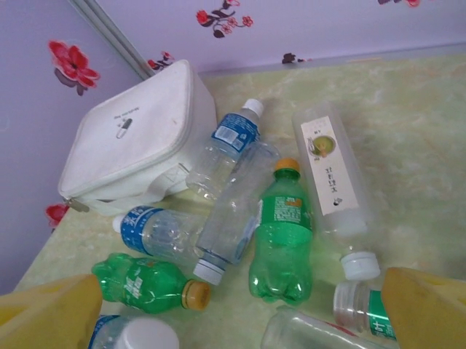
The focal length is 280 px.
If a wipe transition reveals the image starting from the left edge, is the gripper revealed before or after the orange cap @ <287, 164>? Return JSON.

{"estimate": "before"}

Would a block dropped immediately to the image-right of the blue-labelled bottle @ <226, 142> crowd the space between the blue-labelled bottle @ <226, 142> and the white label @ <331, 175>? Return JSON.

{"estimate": "yes"}

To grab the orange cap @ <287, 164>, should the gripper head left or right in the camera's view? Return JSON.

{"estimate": "right"}

